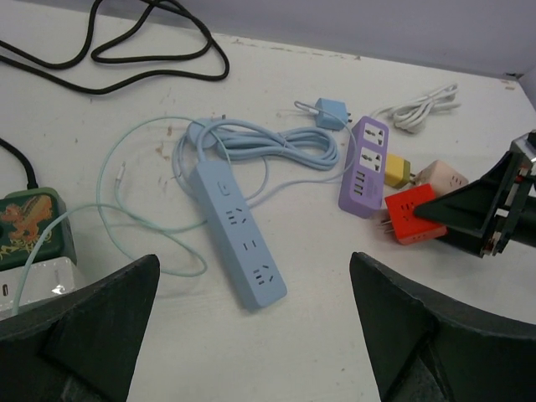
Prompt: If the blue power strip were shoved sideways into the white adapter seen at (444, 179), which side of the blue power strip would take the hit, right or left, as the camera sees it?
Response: right

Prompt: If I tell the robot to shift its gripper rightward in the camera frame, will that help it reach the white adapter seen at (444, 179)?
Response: yes

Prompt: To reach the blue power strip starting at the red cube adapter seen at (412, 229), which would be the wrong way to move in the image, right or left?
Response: right

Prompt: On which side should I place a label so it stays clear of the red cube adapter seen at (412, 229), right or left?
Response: left

